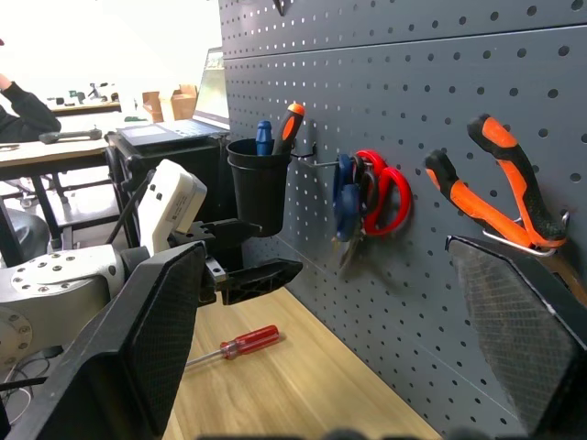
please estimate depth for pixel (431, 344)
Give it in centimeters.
~36.8 cm
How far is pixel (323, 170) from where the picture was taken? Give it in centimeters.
~46.0 cm
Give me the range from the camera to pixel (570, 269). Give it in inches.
~9.0 in
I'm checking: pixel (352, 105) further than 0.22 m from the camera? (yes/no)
Yes
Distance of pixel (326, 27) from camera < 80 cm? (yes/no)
Yes
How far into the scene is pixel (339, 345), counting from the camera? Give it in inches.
~20.2 in
